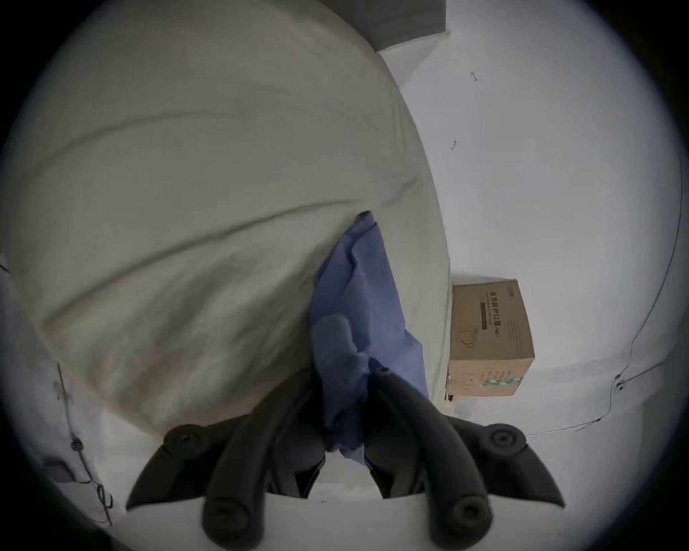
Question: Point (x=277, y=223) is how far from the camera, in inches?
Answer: 3.7 inches

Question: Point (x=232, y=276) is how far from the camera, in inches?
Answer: 2.9 inches

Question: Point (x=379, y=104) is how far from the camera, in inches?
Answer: 11.5 inches

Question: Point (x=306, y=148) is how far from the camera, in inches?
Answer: 4.5 inches

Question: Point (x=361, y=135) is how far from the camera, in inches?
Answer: 7.6 inches

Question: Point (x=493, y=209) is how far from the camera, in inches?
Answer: 35.3 inches

